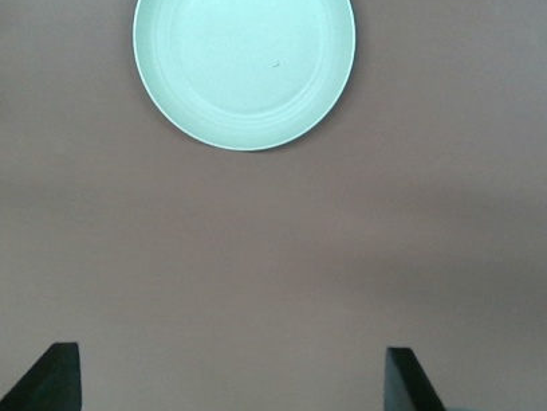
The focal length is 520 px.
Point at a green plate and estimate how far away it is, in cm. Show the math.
Location: (246, 20)
Edge pixels: (133, 36), (354, 36)
Apparent span = 354 - 133 = 221 px
Actual span ≈ 22.7 cm
Depth = focal length · actual span / apparent span = 520 · 22.7 / 221 = 53.4 cm
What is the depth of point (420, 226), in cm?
58.7
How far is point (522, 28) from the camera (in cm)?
53.4
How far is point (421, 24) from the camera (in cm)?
53.8
